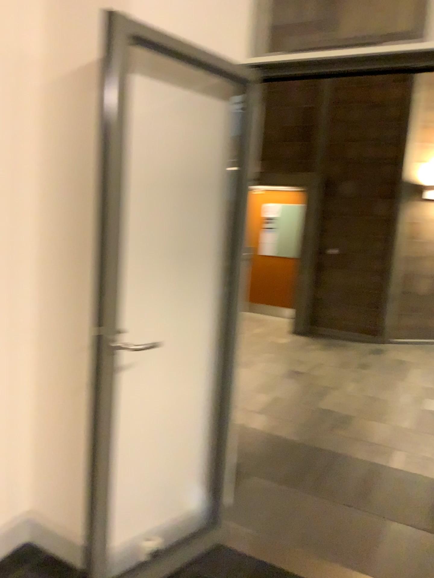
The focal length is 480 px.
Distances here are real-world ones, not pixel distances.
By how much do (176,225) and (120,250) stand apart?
1.35 feet

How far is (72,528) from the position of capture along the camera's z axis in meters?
2.09

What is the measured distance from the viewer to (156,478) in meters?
2.12

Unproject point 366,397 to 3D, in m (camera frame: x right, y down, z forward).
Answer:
(1.33, 0.99, 4.34)

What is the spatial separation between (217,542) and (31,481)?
0.88 meters

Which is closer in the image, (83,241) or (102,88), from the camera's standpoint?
(102,88)

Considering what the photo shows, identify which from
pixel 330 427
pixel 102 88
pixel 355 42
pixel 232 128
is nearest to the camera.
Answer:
pixel 102 88

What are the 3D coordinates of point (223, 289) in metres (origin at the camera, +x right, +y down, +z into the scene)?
(0.03, 0.01, 2.20)

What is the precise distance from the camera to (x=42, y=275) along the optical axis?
2.05 m

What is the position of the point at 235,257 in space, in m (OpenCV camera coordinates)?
(0.07, -0.13, 2.11)

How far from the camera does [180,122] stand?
1.93 m

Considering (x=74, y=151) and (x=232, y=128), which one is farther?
(x=232, y=128)

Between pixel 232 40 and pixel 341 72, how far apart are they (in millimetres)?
486

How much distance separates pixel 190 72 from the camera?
1925 mm

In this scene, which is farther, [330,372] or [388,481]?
[330,372]

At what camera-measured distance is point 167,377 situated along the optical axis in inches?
82.1

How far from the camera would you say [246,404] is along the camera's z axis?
3984mm

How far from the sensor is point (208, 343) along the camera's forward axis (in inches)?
88.1

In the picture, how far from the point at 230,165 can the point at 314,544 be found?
1.80 metres

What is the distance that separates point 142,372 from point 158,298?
1.03 ft

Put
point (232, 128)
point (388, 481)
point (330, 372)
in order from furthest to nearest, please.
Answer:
1. point (330, 372)
2. point (388, 481)
3. point (232, 128)

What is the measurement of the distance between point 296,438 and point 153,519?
1.52 metres

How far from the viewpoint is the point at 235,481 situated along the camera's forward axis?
2.79 metres
